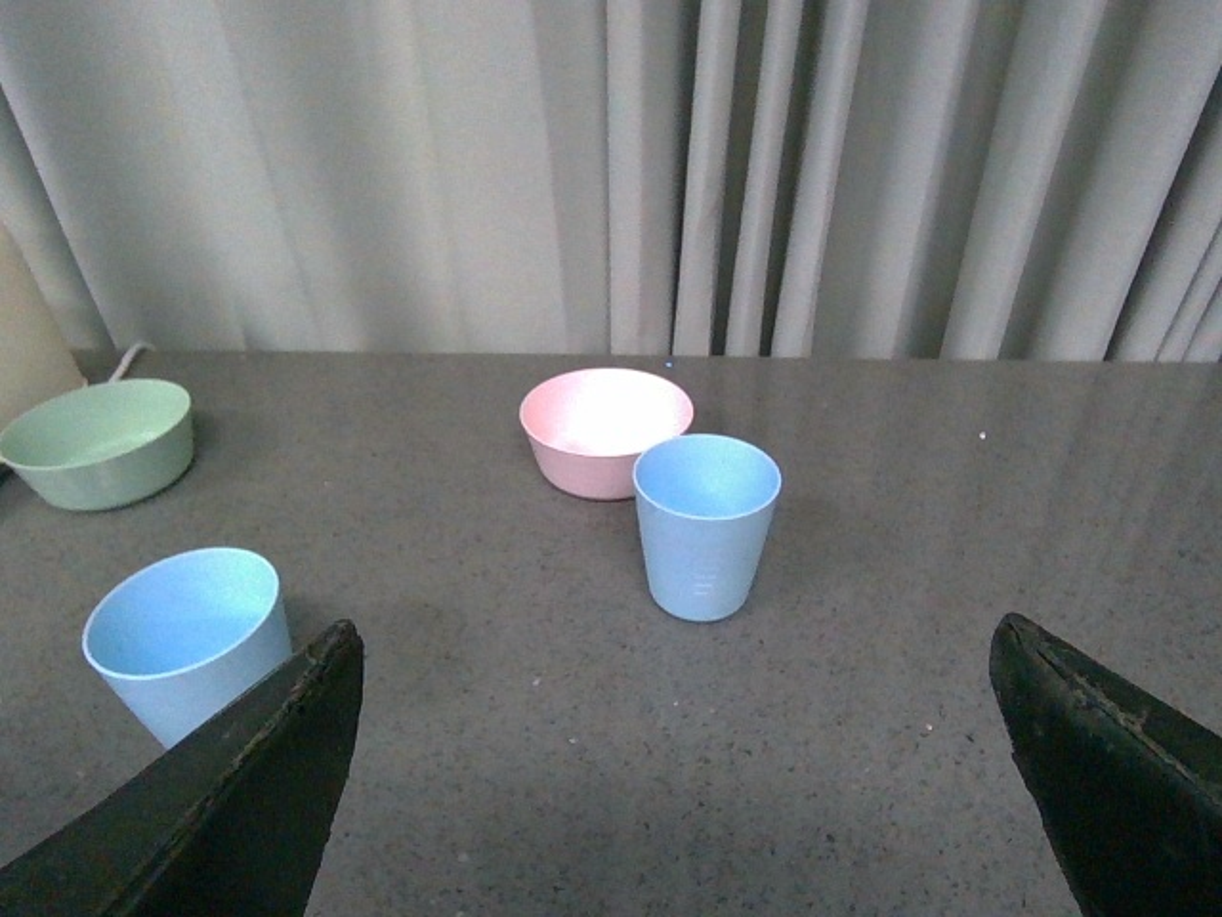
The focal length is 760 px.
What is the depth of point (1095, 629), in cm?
41.0
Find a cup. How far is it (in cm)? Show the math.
Pixel: (707, 488)
Endpoints: (707, 434), (707, 621)
Size in the image = 621 - 434 = 187 px
Real size ~ 10.4 cm
Depth = focal length * real size / size in the image = 760 * 10.4 / 187 = 42.3 cm
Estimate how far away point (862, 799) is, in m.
0.328
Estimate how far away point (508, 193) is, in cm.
62.2
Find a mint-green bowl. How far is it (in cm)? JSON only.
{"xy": [100, 463], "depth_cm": 48.7}
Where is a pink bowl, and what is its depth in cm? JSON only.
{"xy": [587, 419], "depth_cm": 57.5}
